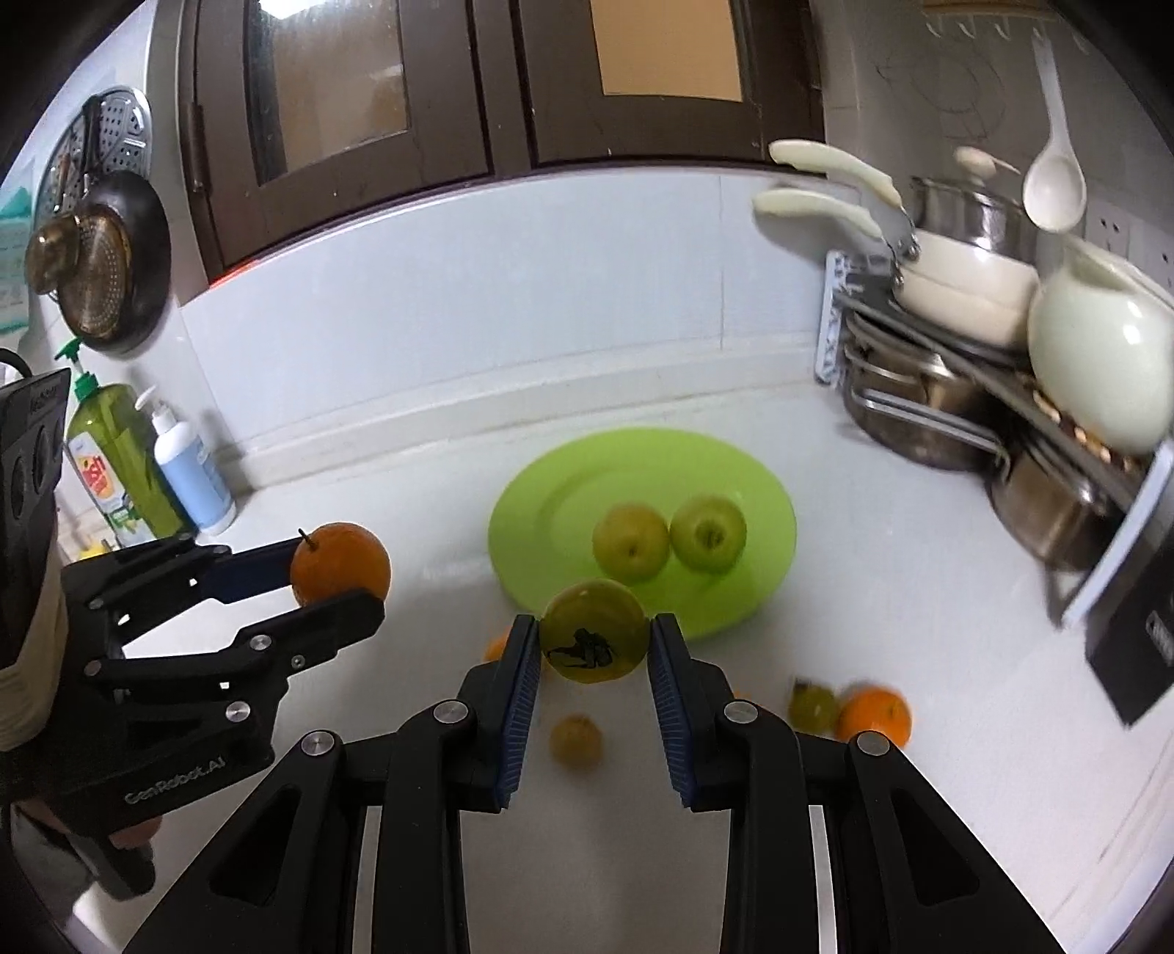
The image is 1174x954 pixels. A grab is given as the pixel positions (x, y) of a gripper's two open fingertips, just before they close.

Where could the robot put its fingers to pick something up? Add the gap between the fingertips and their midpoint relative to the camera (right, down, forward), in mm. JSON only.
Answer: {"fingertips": [[536, 760], [620, 730]], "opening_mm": 47, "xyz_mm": [-8, 124, 209]}

